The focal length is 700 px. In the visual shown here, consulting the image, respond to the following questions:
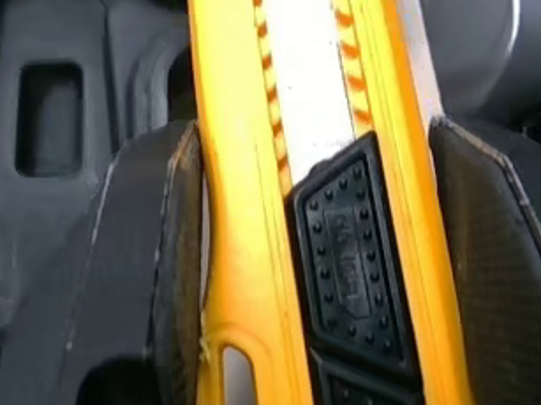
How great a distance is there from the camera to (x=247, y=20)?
102 mm

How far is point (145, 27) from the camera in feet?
0.496

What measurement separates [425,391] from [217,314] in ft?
0.086

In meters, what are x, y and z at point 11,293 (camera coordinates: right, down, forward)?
(-0.048, 0.017, 0.129)

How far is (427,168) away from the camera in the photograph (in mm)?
90

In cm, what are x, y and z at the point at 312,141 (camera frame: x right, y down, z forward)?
(0.6, -0.8, 9.4)

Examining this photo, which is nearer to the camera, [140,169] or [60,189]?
[140,169]

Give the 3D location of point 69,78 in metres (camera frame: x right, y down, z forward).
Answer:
(-0.045, -0.028, 0.155)

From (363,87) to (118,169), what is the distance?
3.6cm

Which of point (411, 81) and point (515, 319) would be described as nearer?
point (515, 319)

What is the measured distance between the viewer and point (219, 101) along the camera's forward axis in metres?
0.097

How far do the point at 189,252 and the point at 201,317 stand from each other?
10 millimetres

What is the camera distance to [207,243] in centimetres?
9.0

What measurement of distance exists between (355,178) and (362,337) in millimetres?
20

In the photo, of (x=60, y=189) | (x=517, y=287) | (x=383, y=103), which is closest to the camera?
(x=517, y=287)

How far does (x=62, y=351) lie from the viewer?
0.059m

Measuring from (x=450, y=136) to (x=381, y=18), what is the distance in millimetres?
23

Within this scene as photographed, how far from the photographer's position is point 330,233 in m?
0.088

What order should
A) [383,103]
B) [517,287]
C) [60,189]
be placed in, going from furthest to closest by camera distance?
1. [60,189]
2. [383,103]
3. [517,287]

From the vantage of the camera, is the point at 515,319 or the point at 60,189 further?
the point at 60,189

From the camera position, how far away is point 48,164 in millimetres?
147

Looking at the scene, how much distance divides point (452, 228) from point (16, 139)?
9.6cm

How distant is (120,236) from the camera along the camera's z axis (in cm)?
6.8
